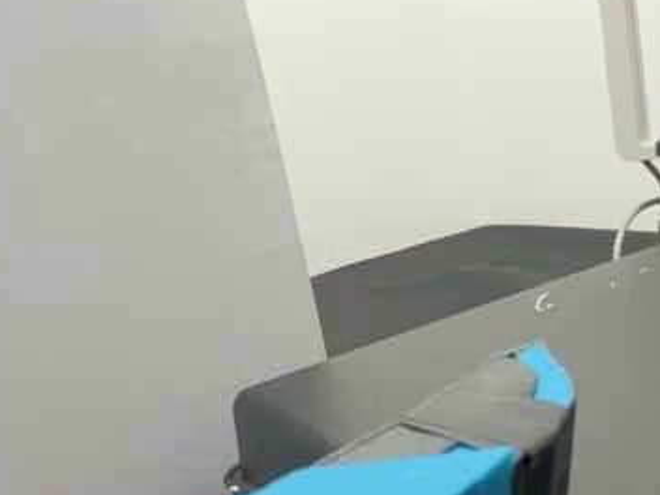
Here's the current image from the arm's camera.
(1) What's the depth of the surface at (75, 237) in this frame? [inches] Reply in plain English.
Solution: The camera is separated from the surface at (75, 237) by 14.7 in.
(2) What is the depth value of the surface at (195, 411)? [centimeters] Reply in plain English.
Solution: The surface at (195, 411) appears at a camera distance of 39.9 cm.
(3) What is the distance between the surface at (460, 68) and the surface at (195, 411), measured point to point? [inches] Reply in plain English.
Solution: The distance from the surface at (460, 68) to the surface at (195, 411) is 38.4 in.
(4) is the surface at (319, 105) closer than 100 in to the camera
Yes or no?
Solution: yes
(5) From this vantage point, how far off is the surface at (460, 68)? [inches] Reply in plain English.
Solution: From the lens, the surface at (460, 68) is about 50.1 in away.
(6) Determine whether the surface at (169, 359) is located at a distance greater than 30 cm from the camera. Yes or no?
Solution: yes
